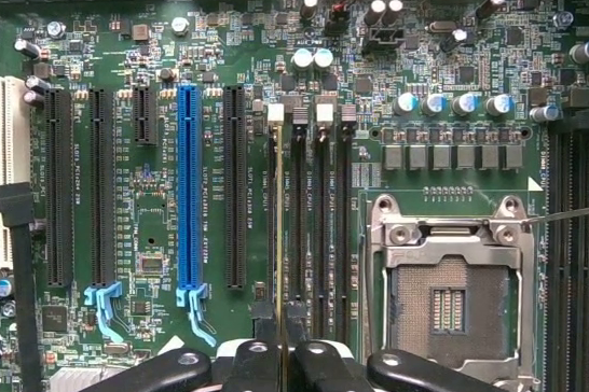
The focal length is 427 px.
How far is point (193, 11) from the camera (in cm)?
19.7
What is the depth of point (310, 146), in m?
0.193
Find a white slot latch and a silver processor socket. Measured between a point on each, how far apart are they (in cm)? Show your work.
White slot latch: pixel (275, 113), depth: about 17.7 cm
Silver processor socket: pixel (450, 291), depth: about 19.0 cm
Gap across the image: about 11.1 cm
Depth gap = 19.0 - 17.7 = 1.3 cm
Total distance = sqrt(gap across the image^2 + depth gap^2) = sqrt(11.1^2 + 1.3^2) = 11.2 cm
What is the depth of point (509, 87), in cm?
19.0
